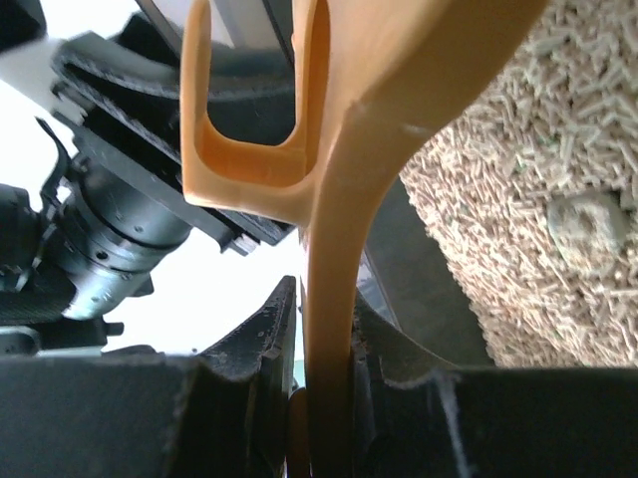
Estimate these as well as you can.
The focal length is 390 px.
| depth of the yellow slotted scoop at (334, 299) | 78 millimeters |
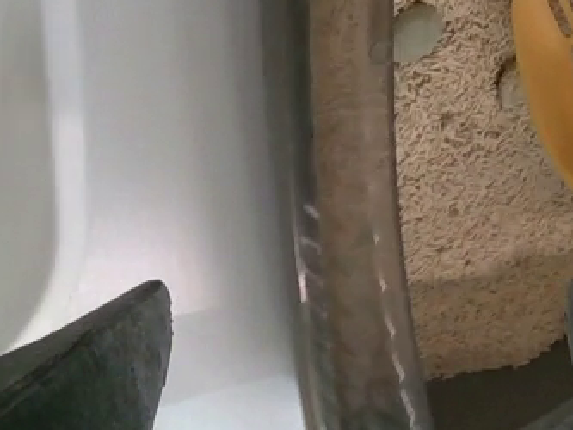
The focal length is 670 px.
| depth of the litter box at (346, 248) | 244 millimeters |
